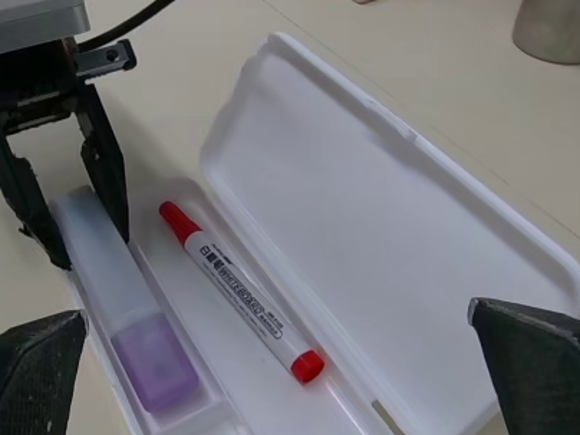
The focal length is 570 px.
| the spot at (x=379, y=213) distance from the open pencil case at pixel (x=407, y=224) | 1.4 centimeters |
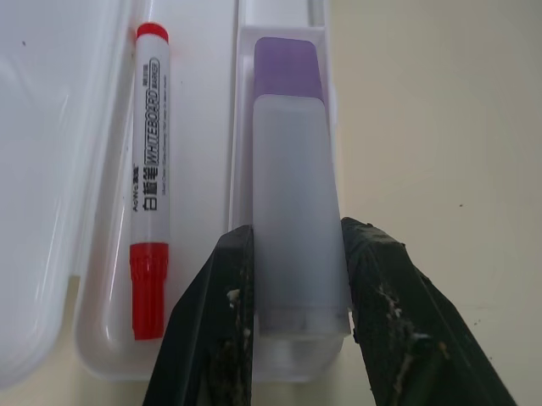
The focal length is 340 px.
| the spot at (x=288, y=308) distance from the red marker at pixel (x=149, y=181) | 7.3 centimeters |
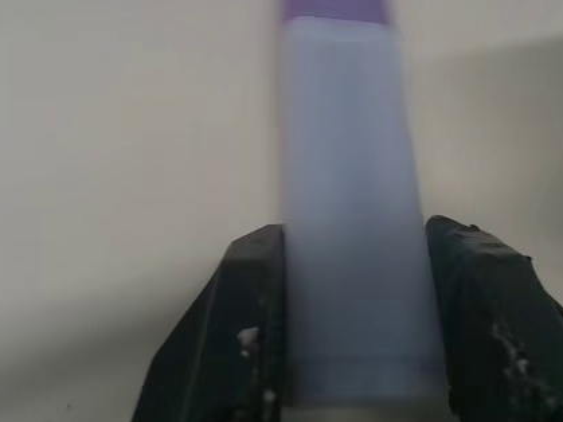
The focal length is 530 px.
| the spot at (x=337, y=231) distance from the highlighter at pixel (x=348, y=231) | 0.2 centimeters |
